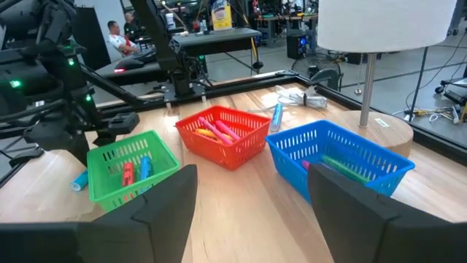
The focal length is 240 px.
[request] Taking the blue basket near [318, 139] as the fixed target, in which direction, right or left, must the green basket near [107, 157] travel within the frame?
[reply] Right.
[request] For the green basket near [107, 157] to end up at the red basket near [249, 124], does it shift right or left?
[reply] Right.
[request] Is the red basket near [249, 124] narrow enough for the jaws at an opening of 10 cm? Write 1 for yes and 0 for no.
[reply] 0
